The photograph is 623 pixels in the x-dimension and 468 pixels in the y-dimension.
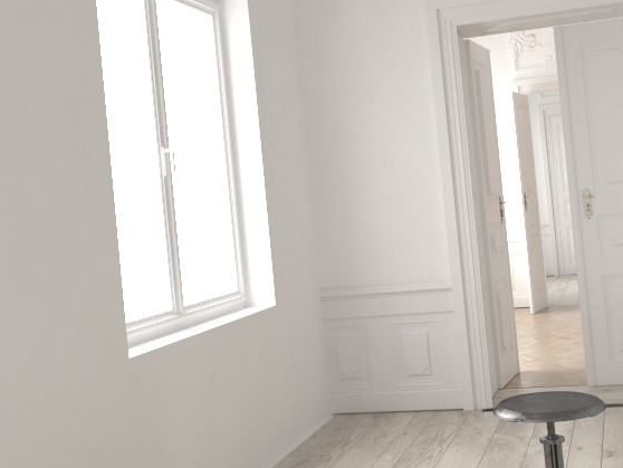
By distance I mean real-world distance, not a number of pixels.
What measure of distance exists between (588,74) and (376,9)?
1.48m

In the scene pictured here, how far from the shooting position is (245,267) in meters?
5.69

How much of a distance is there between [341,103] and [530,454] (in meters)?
2.56

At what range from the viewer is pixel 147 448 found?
13.4ft

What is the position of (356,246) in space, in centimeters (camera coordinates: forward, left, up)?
(641, -29, -8)

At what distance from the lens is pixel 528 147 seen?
35.7 feet

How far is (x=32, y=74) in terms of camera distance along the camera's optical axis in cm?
348

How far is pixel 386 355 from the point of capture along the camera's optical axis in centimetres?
637

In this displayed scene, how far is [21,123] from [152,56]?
148 centimetres

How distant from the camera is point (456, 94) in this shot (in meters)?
6.15

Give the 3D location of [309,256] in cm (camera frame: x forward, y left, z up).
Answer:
(632, 1, -14)

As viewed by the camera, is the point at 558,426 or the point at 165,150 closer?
the point at 165,150

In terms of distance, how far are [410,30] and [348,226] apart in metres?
1.32

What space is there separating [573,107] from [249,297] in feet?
8.37

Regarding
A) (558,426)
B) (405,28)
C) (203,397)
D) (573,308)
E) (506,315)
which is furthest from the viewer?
(573,308)

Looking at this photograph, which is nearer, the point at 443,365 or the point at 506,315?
the point at 443,365

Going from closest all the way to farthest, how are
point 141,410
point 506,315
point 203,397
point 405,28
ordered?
point 141,410 → point 203,397 → point 405,28 → point 506,315

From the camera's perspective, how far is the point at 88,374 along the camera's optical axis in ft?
12.1

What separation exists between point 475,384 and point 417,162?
1.45m

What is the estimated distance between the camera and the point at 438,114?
616 cm

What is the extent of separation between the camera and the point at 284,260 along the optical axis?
19.2 ft

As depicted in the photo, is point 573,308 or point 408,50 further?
point 573,308

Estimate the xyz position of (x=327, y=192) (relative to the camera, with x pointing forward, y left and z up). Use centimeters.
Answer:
(645, -11, 27)
